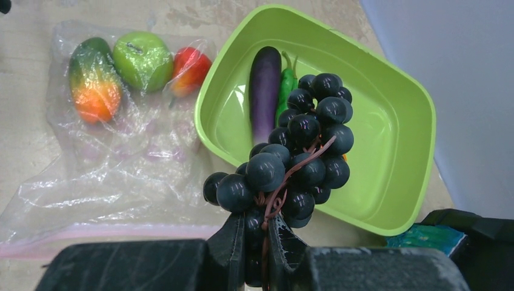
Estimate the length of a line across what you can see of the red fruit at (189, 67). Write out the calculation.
True size ≈ 7.7 cm
Edges: (175, 96), (198, 50)
Apparent size = √((198 - 175)² + (96 - 50)²) = 51 px
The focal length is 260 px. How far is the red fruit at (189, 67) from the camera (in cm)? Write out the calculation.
Depth = focal length × true size / apparent size = 260 × 7.7 / 51 = 39.3 cm
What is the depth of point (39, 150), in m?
0.348
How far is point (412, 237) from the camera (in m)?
0.345
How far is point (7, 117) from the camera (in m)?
0.349
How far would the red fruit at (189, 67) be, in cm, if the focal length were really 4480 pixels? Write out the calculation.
Depth = focal length × true size / apparent size = 4480 × 7.7 / 51 = 676.4 cm
